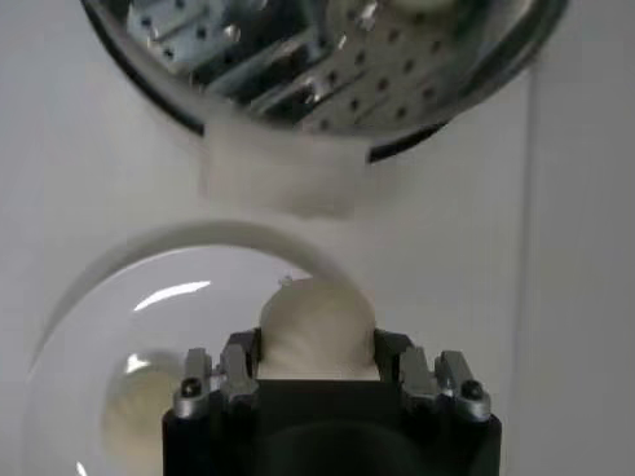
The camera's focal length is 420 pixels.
(1) Quick one: depth of the steamed baozi @ (317, 327)? (Unit: centimeters) Round it. Just the number.
Solution: 21
(2) From this vantage point, how far off is the spot at (537, 289)? (Unit: centimeters) Round it. Just the number.
Solution: 50
(3) Check if the spot at (82, 419) is closer to camera than the spot at (299, 409). Answer yes or no.
Solution: No.
